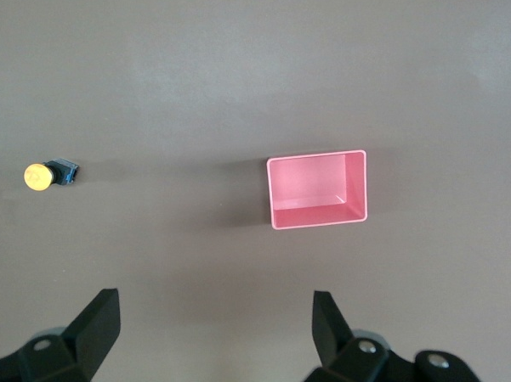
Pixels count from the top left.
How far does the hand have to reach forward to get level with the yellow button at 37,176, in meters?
0.309 meters

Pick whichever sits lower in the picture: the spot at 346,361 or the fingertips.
the spot at 346,361

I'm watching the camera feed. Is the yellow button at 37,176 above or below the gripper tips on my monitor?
above

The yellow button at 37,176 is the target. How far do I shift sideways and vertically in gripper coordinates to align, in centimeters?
left by 27.5 centimeters; up by 3.0 centimeters

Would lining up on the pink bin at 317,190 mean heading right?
yes

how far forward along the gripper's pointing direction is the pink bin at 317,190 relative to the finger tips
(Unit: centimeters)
39.3 centimeters

